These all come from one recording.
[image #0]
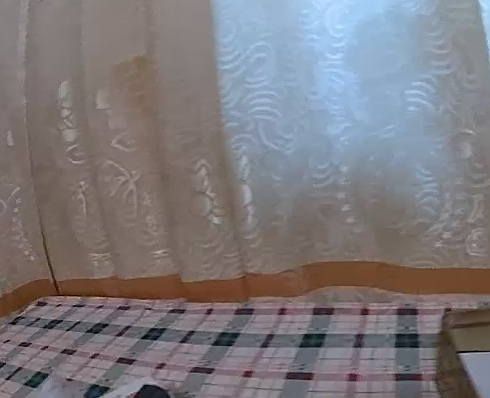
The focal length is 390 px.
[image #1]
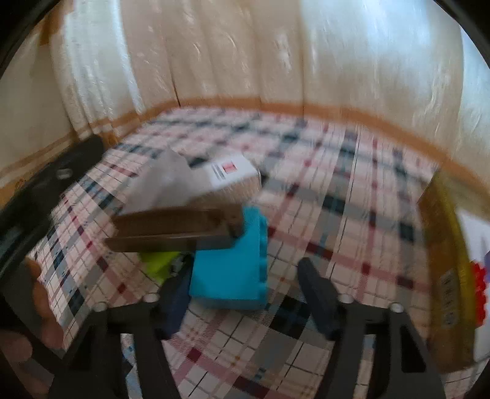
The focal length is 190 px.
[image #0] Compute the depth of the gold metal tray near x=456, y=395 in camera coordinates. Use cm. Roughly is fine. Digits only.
18

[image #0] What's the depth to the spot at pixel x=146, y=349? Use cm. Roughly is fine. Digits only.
35

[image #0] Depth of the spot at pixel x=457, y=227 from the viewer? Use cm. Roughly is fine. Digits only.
35

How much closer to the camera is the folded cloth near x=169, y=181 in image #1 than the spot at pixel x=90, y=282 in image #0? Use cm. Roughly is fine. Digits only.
39

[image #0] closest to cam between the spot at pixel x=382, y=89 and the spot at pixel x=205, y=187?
spot at pixel x=382, y=89

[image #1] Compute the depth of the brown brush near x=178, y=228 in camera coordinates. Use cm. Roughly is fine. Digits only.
10

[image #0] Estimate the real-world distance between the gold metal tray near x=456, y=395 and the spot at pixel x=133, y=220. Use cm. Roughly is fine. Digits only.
40

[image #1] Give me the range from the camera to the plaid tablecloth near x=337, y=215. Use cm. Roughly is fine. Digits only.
16

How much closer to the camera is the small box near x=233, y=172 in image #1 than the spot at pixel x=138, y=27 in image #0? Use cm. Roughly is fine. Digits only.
25

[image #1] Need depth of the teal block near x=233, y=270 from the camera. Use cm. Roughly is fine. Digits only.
10

